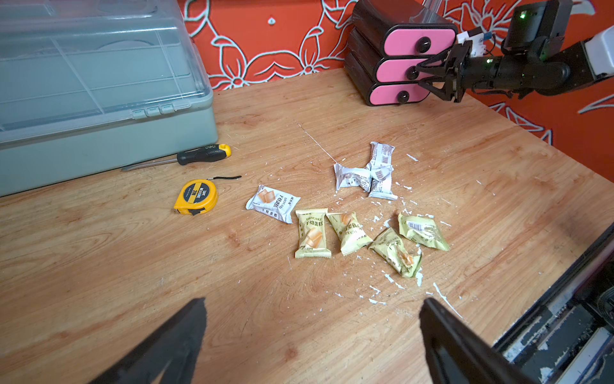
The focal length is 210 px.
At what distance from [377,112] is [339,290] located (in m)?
0.44

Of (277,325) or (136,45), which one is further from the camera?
(136,45)

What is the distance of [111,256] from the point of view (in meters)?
0.31

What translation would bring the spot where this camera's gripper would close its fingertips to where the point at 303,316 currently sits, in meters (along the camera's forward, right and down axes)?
(0.185, -0.008, 0.109)

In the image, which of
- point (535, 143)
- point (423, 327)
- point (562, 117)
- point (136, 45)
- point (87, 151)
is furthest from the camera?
point (562, 117)

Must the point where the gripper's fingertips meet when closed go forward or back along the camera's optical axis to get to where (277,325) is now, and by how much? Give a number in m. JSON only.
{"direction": "forward", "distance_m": 0.177}

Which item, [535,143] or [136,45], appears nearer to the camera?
[136,45]

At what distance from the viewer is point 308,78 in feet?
2.16

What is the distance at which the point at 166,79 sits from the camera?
0.34 metres

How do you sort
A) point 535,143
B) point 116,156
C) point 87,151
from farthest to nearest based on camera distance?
point 535,143 → point 116,156 → point 87,151

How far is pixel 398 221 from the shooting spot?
14.83 inches

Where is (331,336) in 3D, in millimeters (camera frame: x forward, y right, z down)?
(269, 27, 177)

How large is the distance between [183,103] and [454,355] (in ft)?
1.39

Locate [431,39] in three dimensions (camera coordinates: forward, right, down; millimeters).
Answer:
(491, 278, -312)

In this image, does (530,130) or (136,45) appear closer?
(136,45)

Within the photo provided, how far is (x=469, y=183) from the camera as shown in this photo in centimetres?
43.9

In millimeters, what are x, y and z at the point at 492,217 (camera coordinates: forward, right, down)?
(392, 334, 55)

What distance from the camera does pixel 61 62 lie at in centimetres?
27.1

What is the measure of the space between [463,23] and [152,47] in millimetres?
865

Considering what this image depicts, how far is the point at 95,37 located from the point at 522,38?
64.5 cm

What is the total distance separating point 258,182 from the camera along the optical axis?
0.41m

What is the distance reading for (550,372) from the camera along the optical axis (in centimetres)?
26.1

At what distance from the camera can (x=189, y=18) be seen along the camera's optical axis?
489mm

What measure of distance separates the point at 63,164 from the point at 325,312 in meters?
0.47

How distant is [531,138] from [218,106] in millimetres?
796

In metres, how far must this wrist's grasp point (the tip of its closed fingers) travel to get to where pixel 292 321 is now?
0.21

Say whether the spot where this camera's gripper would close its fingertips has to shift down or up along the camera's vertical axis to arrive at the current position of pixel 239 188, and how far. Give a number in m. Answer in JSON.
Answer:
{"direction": "up", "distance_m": 0.045}
